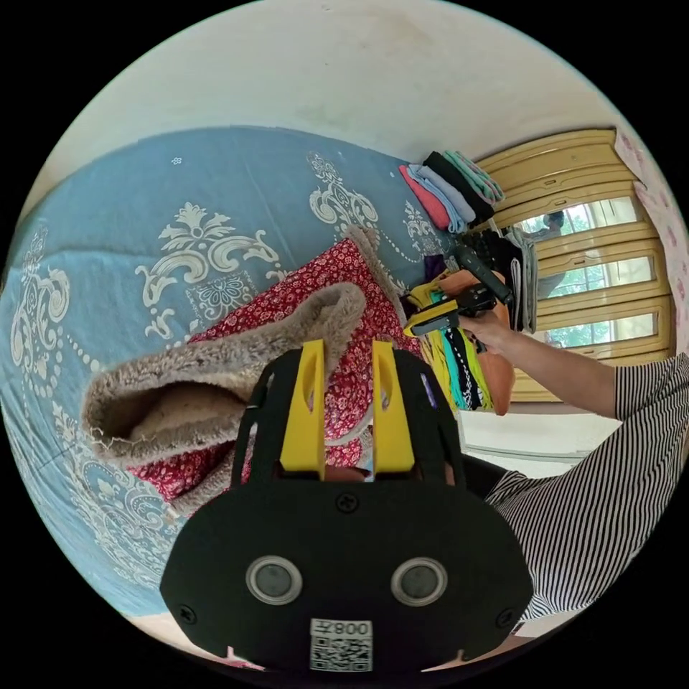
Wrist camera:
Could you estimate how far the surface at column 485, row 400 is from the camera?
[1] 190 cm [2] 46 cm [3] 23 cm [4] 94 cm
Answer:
[2]
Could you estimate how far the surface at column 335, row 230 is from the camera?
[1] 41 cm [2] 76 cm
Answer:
[1]
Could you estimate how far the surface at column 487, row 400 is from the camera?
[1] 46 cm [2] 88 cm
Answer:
[1]
